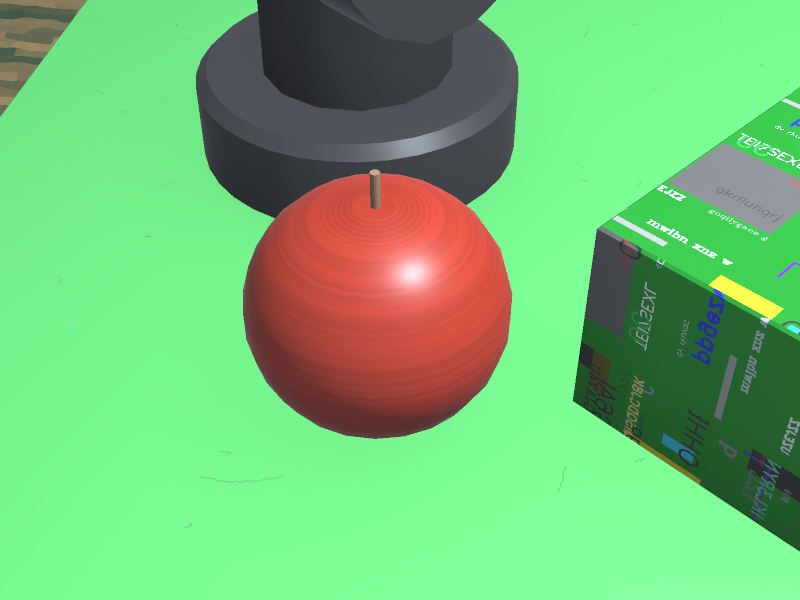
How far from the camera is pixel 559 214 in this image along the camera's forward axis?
38.8 cm

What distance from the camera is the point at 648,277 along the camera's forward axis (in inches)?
10.90

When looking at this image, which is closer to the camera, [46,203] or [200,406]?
[200,406]

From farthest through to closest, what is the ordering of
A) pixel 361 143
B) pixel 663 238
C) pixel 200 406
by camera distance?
1. pixel 361 143
2. pixel 200 406
3. pixel 663 238

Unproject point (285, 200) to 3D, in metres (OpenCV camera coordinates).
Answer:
(-0.037, -0.032, 0.373)

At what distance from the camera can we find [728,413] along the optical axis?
0.279 m

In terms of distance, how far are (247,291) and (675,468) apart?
121 millimetres

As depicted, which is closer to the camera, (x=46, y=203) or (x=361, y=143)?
(x=361, y=143)

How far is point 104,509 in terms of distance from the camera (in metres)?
0.296

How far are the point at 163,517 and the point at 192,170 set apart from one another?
0.502 feet

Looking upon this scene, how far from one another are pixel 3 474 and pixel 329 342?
100 mm

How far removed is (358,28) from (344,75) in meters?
0.018

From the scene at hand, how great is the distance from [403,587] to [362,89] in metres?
0.163

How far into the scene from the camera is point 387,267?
27.2 cm

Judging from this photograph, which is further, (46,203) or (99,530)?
(46,203)

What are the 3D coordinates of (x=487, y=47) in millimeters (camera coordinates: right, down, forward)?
(31, -88, 402)

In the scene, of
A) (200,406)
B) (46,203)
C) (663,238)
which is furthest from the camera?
(46,203)

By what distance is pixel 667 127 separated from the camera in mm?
428

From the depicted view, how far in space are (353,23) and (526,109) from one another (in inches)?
4.19

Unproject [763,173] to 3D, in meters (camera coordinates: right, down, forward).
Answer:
(0.094, -0.033, 0.298)

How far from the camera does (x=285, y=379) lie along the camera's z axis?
0.285 m

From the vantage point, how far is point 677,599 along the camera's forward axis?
27.5 centimetres

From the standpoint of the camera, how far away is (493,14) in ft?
1.619
